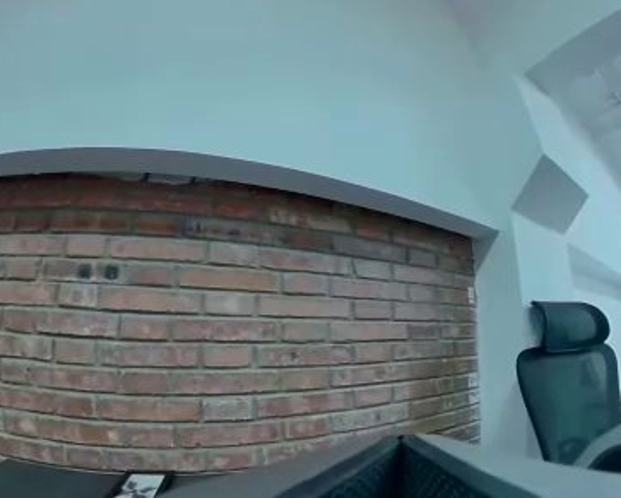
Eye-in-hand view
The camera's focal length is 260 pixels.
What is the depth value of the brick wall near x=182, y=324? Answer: 55.8 cm
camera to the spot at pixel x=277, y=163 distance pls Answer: 58.0 cm
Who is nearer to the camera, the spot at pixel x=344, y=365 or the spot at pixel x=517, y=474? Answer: the spot at pixel x=517, y=474
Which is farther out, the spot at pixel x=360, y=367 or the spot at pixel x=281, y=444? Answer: the spot at pixel x=360, y=367
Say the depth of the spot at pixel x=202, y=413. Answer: 50.1 cm
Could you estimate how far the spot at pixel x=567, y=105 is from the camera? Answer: 156.2 cm
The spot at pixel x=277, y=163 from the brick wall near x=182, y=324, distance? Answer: 40.1 cm
